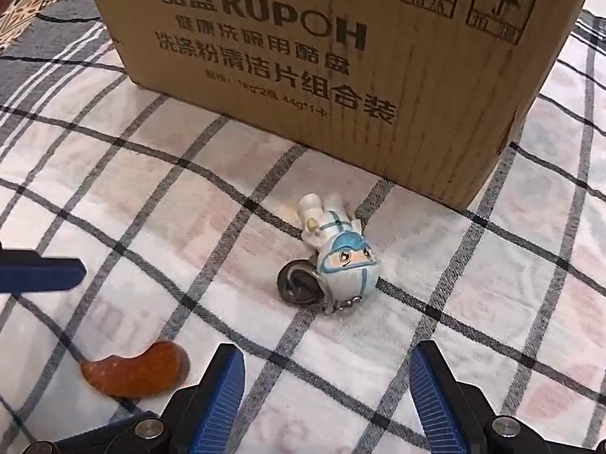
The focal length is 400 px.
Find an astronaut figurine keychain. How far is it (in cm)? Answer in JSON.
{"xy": [342, 272], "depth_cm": 16.1}
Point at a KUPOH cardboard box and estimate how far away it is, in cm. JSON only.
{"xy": [377, 0], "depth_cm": 11.0}
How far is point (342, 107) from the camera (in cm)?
16.7
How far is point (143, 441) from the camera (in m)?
0.07
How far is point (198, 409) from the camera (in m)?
0.09
